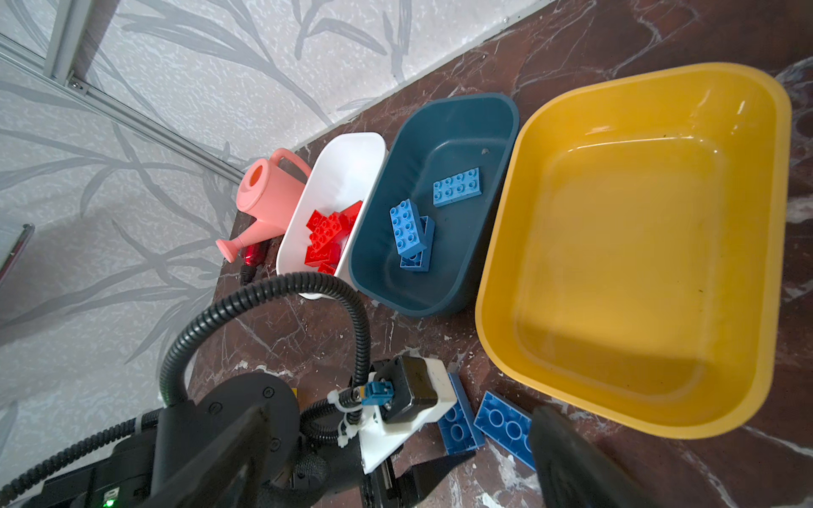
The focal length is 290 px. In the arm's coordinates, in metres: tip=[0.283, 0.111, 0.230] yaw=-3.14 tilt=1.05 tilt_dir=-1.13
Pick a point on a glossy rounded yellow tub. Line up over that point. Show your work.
Glossy rounded yellow tub: pixel (628, 299)
Going straight down, the gripper lands at: (537, 405)
Gap right in the image ≈ 0.087 m
Gap up in the image ≈ 0.076 m
Image right, in the arm's axes = (cos(yaw), sin(yaw)) = (cos(-3.14), sin(-3.14)) = (-1.000, -0.002)
Image up, in the arm's axes = (-sin(yaw), cos(yaw)) = (0.002, -1.000)
Move = gap right · image right + gap up · image up = 0.087 · (-1.000, -0.002) + 0.076 · (0.002, -1.000) = (-0.087, -0.076) m
New position = tip + move = (0.283, 0.111) + (-0.087, -0.076) = (0.196, 0.035) m
Distance to move = √((-0.087)² + (-0.076)²) = 0.116 m
Lined up before the move (within 0.02 m)? 0.116 ≥ 0.02, so no
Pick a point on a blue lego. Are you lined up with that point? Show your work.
Blue lego: pixel (458, 187)
Going straight down, the gripper lands at: (537, 405)
Gap right in the image ≈ -0.044 m
Gap up in the image ≈ 0.233 m
Image right, in the arm's axes = (cos(yaw), sin(yaw)) = (cos(-3.14), sin(-3.14)) = (-1.000, -0.002)
Image up, in the arm's axes = (-sin(yaw), cos(yaw)) = (0.002, -1.000)
Move = gap right · image right + gap up · image up = -0.044 · (-1.000, -0.002) + 0.233 · (0.002, -1.000) = (0.044, -0.233) m
New position = tip + move = (0.283, 0.111) + (0.044, -0.233) = (0.327, -0.122) m
Distance to move = √(0.044² + (-0.233)²) = 0.237 m
Lined up (within 0.02 m)? 0.237 ≥ 0.02, so no
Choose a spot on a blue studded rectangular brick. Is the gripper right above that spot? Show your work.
Blue studded rectangular brick: pixel (416, 263)
Going straight down, the gripper lands at: (537, 405)
Gap right in the image ≈ -0.108 m
Gap up in the image ≈ 0.149 m
Image right, in the arm's axes = (cos(yaw), sin(yaw)) = (cos(-3.14), sin(-3.14)) = (-1.000, -0.002)
Image up, in the arm's axes = (-sin(yaw), cos(yaw)) = (0.002, -1.000)
Move = gap right · image right + gap up · image up = -0.108 · (-1.000, -0.002) + 0.149 · (0.002, -1.000) = (0.108, -0.149) m
New position = tip + move = (0.283, 0.111) + (0.108, -0.149) = (0.391, -0.038) m
Distance to move = √(0.108² + (-0.149)²) = 0.184 m
Lined up (within 0.02 m)? 0.184 ≥ 0.02, so no
